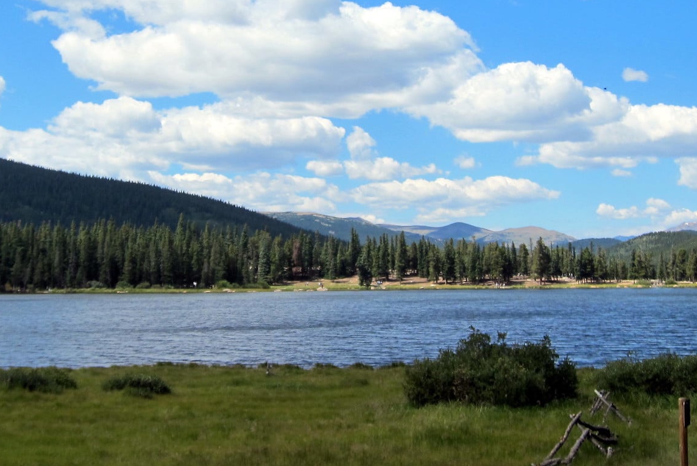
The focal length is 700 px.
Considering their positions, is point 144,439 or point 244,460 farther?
point 144,439

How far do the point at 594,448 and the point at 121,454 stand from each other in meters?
12.0

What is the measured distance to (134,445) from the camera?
19336mm

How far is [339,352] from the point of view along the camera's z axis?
199 ft

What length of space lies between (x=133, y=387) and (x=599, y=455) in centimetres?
2171

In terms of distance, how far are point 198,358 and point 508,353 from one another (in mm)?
36969

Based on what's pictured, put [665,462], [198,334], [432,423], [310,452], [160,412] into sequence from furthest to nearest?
[198,334]
[160,412]
[432,423]
[310,452]
[665,462]

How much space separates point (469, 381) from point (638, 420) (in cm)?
606

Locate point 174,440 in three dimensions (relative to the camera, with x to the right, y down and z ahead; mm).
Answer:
(-5130, 6110, 20364)

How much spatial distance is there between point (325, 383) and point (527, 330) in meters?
45.7

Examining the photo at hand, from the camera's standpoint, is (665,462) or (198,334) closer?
(665,462)

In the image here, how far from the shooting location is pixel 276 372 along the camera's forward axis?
4260 centimetres

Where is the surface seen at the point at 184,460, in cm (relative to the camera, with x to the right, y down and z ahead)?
(-413, 570, 1737)

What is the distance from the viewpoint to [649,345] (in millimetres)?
61761

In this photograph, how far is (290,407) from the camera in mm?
27720

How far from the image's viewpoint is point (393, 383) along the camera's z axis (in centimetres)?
3559

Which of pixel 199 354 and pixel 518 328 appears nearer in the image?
pixel 199 354

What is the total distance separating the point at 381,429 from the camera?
21.4m

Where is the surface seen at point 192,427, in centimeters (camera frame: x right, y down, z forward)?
(-508, 632, 2249)

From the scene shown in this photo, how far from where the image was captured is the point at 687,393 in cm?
2472

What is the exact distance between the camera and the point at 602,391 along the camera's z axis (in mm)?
21403

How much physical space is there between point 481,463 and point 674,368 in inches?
501

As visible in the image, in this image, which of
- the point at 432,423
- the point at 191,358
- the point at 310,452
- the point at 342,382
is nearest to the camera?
the point at 310,452
